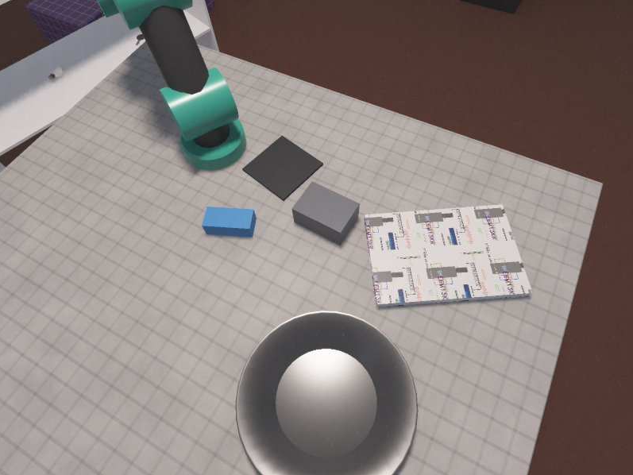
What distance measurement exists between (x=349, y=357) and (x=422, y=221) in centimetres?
23.9

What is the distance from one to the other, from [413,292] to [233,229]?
0.944ft

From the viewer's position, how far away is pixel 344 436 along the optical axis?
500 millimetres

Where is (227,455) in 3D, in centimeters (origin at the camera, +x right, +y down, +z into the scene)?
(-11.0, 26.9, 49.9)

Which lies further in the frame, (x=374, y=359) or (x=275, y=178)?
(x=275, y=178)

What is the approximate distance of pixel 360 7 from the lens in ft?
7.32

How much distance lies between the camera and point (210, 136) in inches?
26.46

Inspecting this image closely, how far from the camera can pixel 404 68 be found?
197.9 centimetres

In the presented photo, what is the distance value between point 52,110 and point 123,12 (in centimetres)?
74.5

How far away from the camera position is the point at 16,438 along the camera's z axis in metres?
0.52

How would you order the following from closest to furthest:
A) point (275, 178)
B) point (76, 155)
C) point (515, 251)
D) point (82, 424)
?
point (82, 424) < point (515, 251) < point (275, 178) < point (76, 155)

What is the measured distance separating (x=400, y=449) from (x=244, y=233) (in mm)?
369

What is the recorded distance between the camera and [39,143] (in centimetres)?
76.3

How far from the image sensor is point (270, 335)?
0.55 metres

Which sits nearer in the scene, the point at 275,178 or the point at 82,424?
the point at 82,424

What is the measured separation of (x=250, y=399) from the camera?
51.5 cm

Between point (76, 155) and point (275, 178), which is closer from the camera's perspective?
point (275, 178)

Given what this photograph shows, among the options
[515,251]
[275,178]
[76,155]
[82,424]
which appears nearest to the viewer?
[82,424]

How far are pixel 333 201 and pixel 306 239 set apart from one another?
7.4cm

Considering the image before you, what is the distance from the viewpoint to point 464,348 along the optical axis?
549mm

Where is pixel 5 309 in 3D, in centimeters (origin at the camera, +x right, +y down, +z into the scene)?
(-46.5, 10.7, 60.4)

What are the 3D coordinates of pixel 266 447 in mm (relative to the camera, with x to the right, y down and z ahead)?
(-61, 254, 489)

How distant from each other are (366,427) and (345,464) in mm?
49
